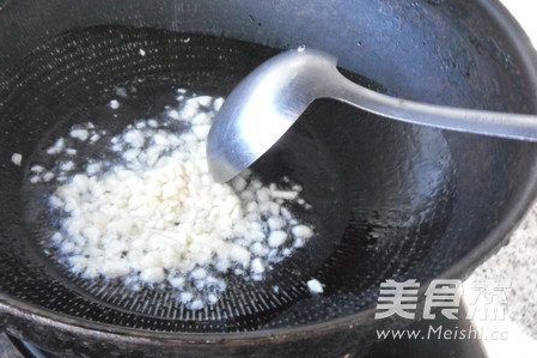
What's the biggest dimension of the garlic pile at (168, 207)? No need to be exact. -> It's 13 centimeters long.
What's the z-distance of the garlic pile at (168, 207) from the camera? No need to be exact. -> Roughly 52 centimeters from the viewpoint.
